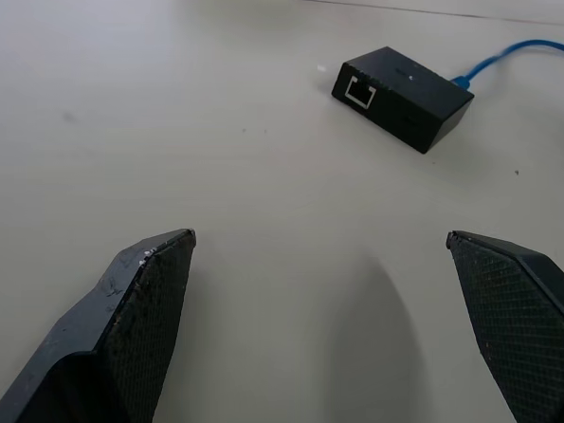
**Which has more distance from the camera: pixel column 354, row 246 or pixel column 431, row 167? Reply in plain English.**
Pixel column 431, row 167, I'd say.

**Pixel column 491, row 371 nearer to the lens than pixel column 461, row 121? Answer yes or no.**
yes

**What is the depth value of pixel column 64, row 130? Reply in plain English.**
The camera is 121 millimeters from pixel column 64, row 130.

